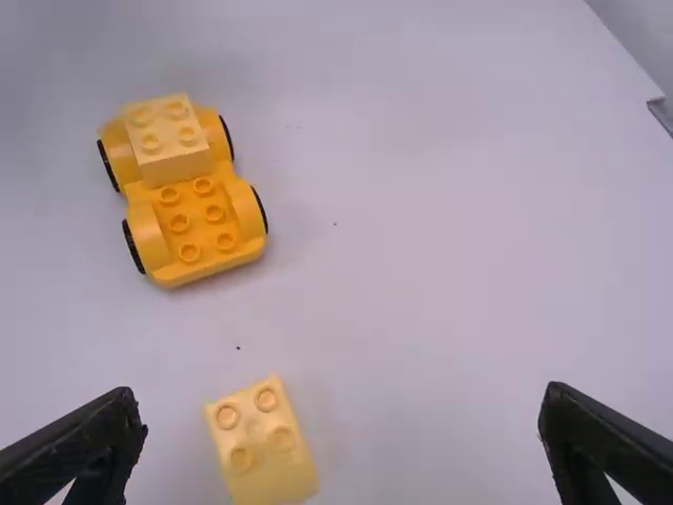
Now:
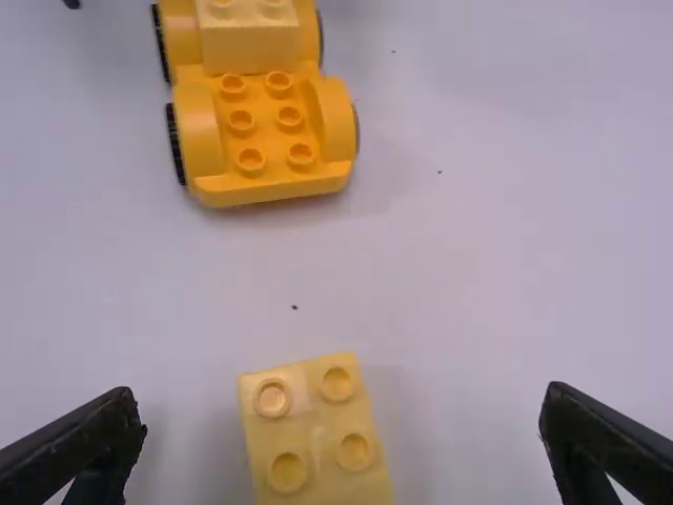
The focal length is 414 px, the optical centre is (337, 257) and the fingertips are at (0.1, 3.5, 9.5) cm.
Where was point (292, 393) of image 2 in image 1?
[239, 409]
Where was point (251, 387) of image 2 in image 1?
[211, 410]
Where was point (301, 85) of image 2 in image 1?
[219, 185]
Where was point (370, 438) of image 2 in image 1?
[291, 429]
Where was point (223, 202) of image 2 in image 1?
[175, 283]
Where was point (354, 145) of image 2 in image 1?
[264, 225]
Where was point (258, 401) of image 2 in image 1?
[217, 418]
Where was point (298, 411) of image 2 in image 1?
[243, 420]
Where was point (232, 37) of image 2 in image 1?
[163, 164]
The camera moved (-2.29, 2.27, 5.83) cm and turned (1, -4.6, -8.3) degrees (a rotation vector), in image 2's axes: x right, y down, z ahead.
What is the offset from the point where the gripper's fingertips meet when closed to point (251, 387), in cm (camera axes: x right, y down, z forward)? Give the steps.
In image 1: (211, 410)
Lens distortion: small, but the shift is too small to rely on once the turn is undone
Estimated depth ≈ 10.1 cm
Right of the camera = (x - centre x) · depth / focal length = (251 - 337) · 10.1 / 414 = -2.1 cm
Down from the camera = (y - centre y) · depth / focal length = (387 - 257) · 10.1 / 414 = 3.2 cm
From the fingertips = (right, down, depth) - fingertips = (-2.1, 3.2, 10.1) - (0.1, 3.5, 9.5) = (-2.2, -0.3, 0.6) cm
Between the fingers? maybe
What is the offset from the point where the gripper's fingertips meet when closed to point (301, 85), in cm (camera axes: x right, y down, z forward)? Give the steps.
In image 1: (219, 185)
Lens distortion: small
Corrected for the turn = (219, 185) rotated by (-1, 4.6, 8.3) degrees = (265, 180)
Disparity in y = 180 - 85 = 95 px
Pixels from centre = 180 - 257 = -77 px
Depth = (focal length · move down - pixels from centre · move ahead) / disparity = (414 · 2.27 - (-77) · 5.83) / 95 = (939.78 - (-448.91)) / 95 = 1388.69 / 95 = 14.6 cm
Right of the camera = (x - centre x) · depth / focal length = (301 - 337) · 14.6 / 414 = -1.3 cm
Down from the camera = (y - centre y) · depth / focal length = (85 - 257) · 14.6 / 414 = -6.1 cm
From the fingertips = (right, down, depth) - fingertips = (-1.3, -6.1, 14.6) - (0.1, 3.5, 9.5) = (-1.4, -9.6, 5.1) cm
Between the fingers? no
